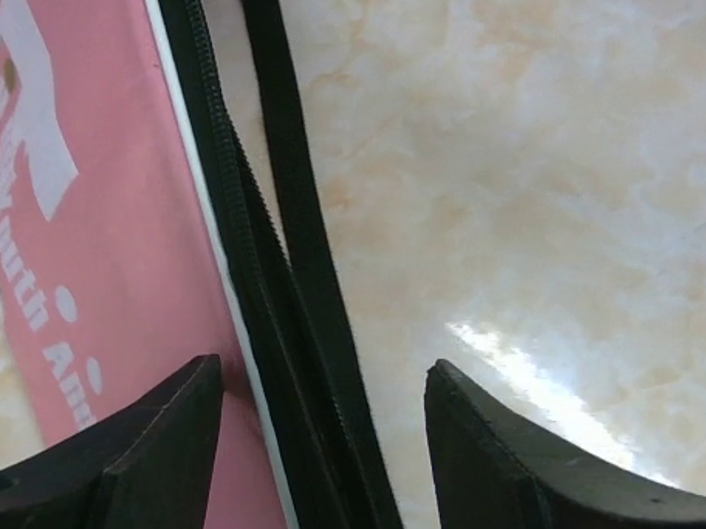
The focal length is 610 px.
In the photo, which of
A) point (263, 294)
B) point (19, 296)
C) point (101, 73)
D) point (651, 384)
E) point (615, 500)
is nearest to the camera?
point (615, 500)

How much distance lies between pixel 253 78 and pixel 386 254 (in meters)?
0.11

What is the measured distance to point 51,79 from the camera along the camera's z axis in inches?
7.37

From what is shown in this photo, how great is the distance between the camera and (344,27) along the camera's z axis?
11.74 inches

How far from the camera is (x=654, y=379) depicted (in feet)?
0.83

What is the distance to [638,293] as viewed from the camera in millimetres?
265

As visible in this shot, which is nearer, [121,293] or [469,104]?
[121,293]

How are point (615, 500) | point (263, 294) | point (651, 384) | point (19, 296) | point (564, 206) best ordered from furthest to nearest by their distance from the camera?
1. point (564, 206)
2. point (651, 384)
3. point (19, 296)
4. point (263, 294)
5. point (615, 500)

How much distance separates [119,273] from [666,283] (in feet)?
0.73

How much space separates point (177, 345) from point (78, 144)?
71mm

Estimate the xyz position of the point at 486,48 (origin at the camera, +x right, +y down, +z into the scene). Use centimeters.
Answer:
(6.4, -10.3, 30.0)

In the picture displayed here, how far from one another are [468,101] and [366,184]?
0.213 ft

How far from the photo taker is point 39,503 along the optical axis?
0.06m

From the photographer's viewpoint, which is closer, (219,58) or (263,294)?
(263,294)

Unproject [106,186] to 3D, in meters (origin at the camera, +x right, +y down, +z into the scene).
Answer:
(-0.072, -0.023, 0.173)

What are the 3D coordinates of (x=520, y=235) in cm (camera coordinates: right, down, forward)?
(7.3, -1.2, 27.0)

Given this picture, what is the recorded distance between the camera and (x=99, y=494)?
0.232 feet

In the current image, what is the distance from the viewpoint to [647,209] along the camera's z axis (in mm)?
278

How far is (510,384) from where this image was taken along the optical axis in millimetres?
249

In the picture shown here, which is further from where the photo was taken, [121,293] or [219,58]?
[219,58]

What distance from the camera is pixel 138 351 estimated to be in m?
0.18

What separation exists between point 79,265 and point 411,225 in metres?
0.14

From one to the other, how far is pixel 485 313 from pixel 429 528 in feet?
0.29
